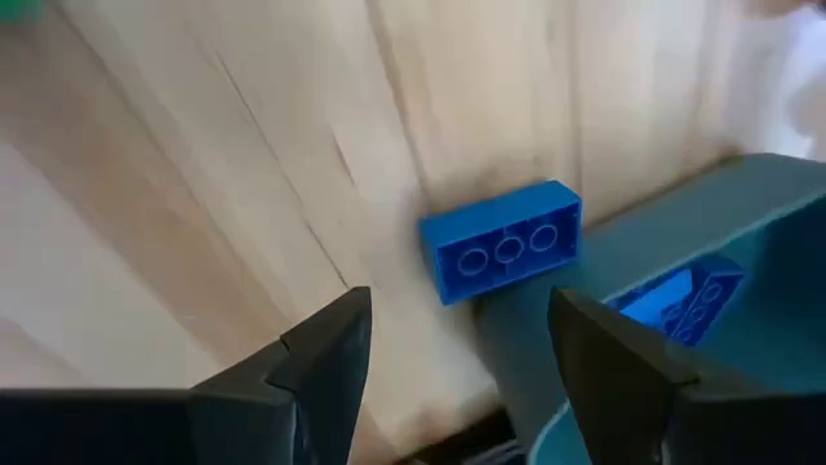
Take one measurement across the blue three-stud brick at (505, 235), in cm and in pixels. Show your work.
Actual span ≈ 3.6 cm
Endpoints: (493, 198), (520, 280)
Span in pixels = sqrt((520 - 493)^2 + (280 - 198)^2) = 86 px
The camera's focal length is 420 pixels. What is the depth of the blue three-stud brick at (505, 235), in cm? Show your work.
Depth = focal length * actual span / span in pixels = 420 * 3.6 / 86 = 17.6 cm
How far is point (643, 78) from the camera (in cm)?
17.1
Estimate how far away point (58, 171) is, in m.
0.127
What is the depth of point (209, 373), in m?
0.187
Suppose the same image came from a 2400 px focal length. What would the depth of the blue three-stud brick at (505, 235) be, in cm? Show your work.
Depth = focal length * actual span / span in pixels = 2400 * 3.6 / 86 = 100.5 cm
